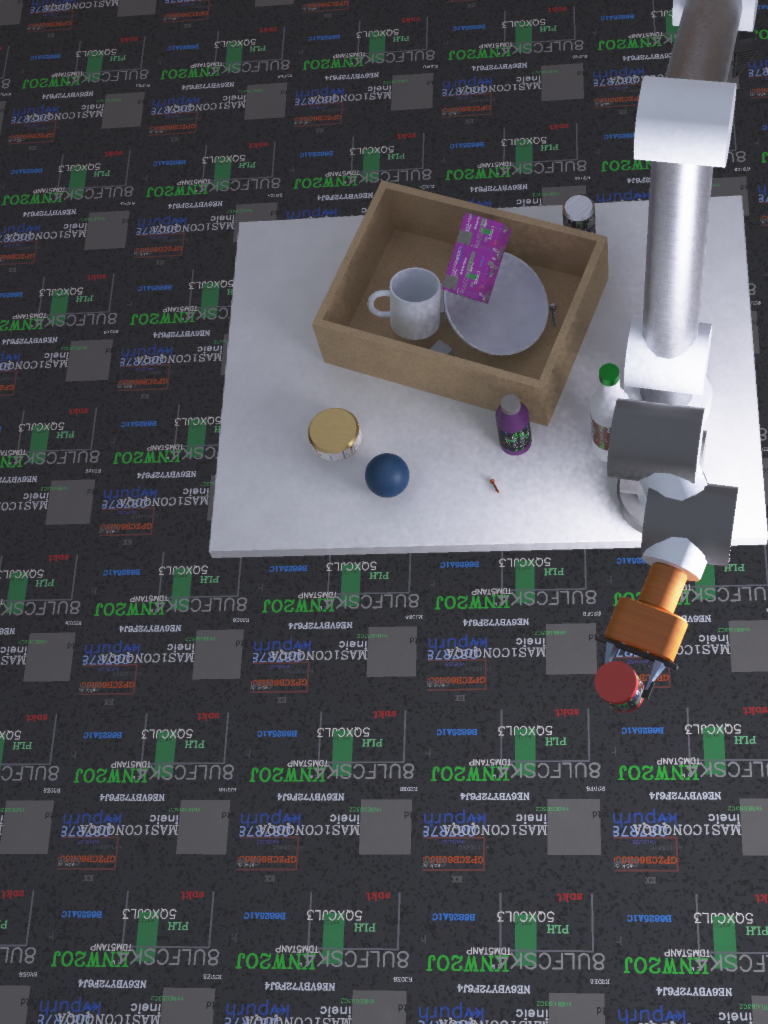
Operator: Assess if the ball at pixel (387, 475) is at a larger distance from the camera than the bottle at pixel (619, 686).
A) Yes B) No
Robot: A)
Operator: From the ball at pixel (387, 475), how far is the bottle at pixel (619, 686)?
A) 0.14 m B) 0.29 m C) 1.33 m D) 0.62 m
Robot: D)
Operator: Can you see whether the spot at pixel (269, 300) or the spot at pixel (57, 109) is farther from the camera?
A) the spot at pixel (269, 300) B) the spot at pixel (57, 109)
Robot: B)
Operator: Of the spot at pixel (410, 238) and the spot at pixel (695, 63), which sits deeper in the scene?
A) the spot at pixel (410, 238) B) the spot at pixel (695, 63)
Robot: A)
Operator: Depth to the can at pixel (334, 434), please.
A) 0.31 m B) 1.28 m C) 2.62 m D) 0.63 m
Robot: C)
Operator: Measure the straight-line distance from the can at pixel (334, 434) to the spot at pixel (520, 433).
A) 0.19 m B) 0.31 m
Robot: B)
